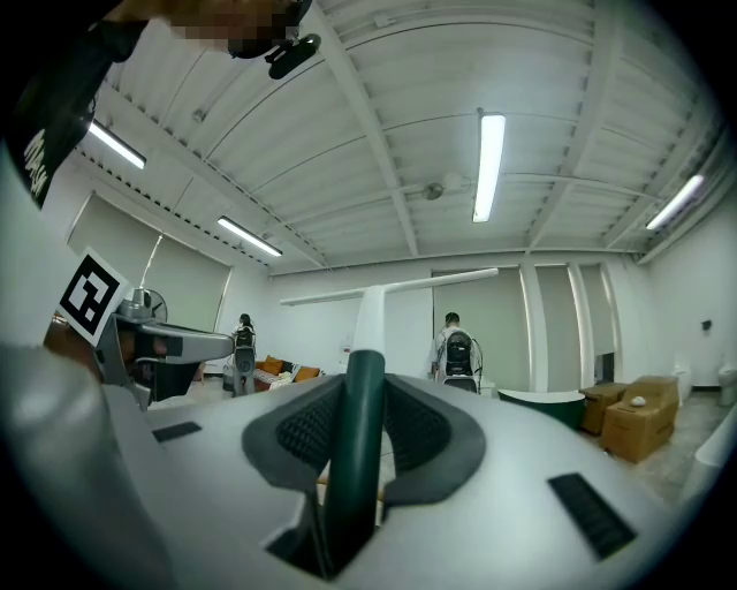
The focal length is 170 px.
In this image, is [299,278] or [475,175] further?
[299,278]

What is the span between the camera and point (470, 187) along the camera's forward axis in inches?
62.00

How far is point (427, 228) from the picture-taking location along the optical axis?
7.936 ft

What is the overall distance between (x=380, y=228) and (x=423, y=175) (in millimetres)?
1066

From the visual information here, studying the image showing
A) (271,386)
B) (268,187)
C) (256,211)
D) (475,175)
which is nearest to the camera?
(475,175)

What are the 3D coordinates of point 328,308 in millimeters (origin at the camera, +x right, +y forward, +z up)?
(-815, 3401, -330)

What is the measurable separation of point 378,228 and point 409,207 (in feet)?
2.021

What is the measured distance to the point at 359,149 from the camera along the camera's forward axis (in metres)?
1.358

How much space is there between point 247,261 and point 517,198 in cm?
533.6

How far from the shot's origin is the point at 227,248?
3.279m

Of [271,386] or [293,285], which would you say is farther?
[293,285]

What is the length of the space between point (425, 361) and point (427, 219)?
207.2 cm

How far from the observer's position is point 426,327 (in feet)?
8.641

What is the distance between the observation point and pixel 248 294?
3.799 metres

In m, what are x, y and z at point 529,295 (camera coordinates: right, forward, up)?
(2.479, 2.145, -0.060)

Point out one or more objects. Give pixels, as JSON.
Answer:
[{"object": "dark green handle", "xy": [355, 428]}, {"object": "white bar", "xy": [390, 287]}]

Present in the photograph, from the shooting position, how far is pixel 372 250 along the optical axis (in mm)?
3184

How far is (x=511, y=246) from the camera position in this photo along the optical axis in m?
2.226
